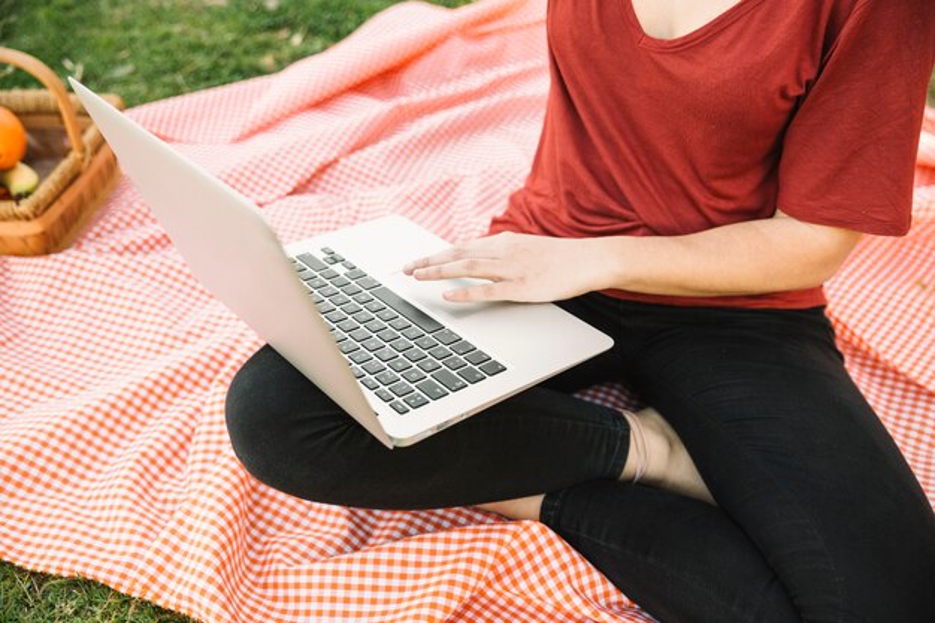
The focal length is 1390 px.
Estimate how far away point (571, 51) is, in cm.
122.6
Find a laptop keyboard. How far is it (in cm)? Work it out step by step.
Location: (390, 336)
Opposite edges: (290, 259), (459, 390)
Span in pixels = √((459 − 290)² + (390 − 259)²) = 214 px
Real span ≈ 17.7 cm
Distance = focal length × real span / span in pixels = 1390 × 17.7 / 214 = 115.0 cm
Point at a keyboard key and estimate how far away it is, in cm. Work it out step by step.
Location: (407, 310)
Opposite edges: (360, 281), (438, 329)
Span in pixels = √((438 − 360)² + (329 − 281)²) = 92 px
Real span ≈ 7.7 cm
Distance = focal length × real span / span in pixels = 1390 × 7.7 / 92 = 116.3 cm
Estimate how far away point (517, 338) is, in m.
1.139
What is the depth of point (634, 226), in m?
1.233
